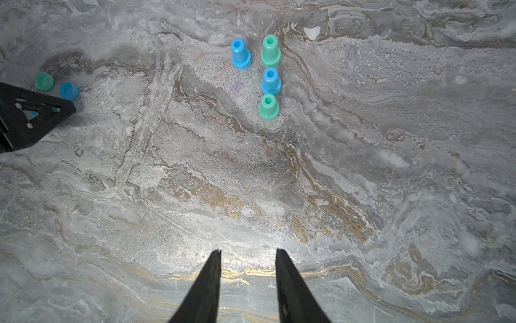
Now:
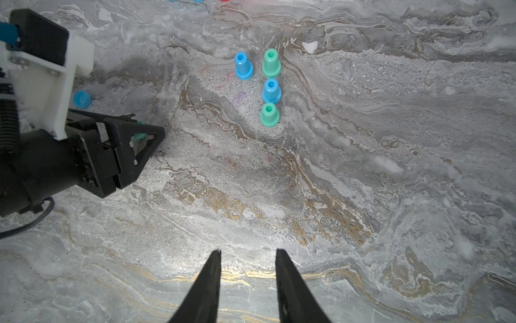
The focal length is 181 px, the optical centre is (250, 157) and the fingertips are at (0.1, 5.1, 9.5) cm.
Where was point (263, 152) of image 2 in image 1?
[262, 147]
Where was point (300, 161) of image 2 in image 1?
[301, 155]
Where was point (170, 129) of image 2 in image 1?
[164, 123]
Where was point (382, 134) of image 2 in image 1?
[387, 127]
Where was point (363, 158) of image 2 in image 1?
[367, 153]
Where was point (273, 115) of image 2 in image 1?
[272, 107]
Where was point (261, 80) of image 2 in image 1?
[260, 69]
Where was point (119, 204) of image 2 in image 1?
[112, 202]
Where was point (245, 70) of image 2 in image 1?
[242, 58]
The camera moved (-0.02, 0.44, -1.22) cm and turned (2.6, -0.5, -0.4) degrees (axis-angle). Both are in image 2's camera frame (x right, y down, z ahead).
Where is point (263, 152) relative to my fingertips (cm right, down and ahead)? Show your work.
In image 1: (262, 147)
Lens distortion: small
Corrected for the turn = (262, 147) rotated by (-2.6, 0.5, 0.4) degrees = (264, 155)
Parallax in y = 155 - 152 = 3 px, too small to triangulate
Depth by eye ≈ 24.9 cm
Right of the camera = (x - centre x) * depth / focal length = (263 - 250) * 24.9 / 181 = 1.8 cm
Down from the camera = (y - centre y) * depth / focal length = (152 - 157) * 24.9 / 181 = -0.7 cm
From the fingertips = (right, down, depth) - fingertips = (1.8, -0.7, 24.9) - (0.1, 5.1, 9.5) = (1.7, -5.8, 15.4) cm
Between the fingers? no
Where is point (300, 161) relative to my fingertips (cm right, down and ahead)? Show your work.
In image 1: (301, 155)
Lens distortion: small
Corrected for the turn = (301, 155) rotated by (-2.6, 0.5, 0.4) degrees = (303, 164)
Parallax in x = 303 - 300 = 3 px, too small to triangulate
Depth by eye ≈ 24.0 cm
Right of the camera = (x - centre x) * depth / focal length = (300 - 250) * 24.0 / 181 = 6.6 cm
Down from the camera = (y - centre y) * depth / focal length = (161 - 157) * 24.0 / 181 = 0.5 cm
From the fingertips = (right, down, depth) - fingertips = (6.6, 0.5, 24.0) - (0.1, 5.1, 9.5) = (6.5, -4.6, 14.5) cm
Between the fingers? no
